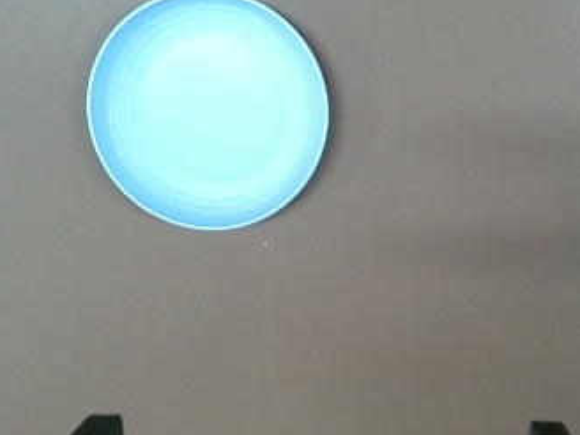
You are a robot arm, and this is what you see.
Compute the norm of the vector from the spot at (213, 305) to the pale blue plate located at (207, 112).
=> My estimate is 17.6 cm.
distance from camera to the spot at (370, 101)?
=> Somewhere near 58.4 cm.
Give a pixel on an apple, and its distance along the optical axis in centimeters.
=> I can't find the apple in this picture.
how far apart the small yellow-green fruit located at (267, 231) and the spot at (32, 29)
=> I can't tell, because I don't see any small yellow-green fruit.
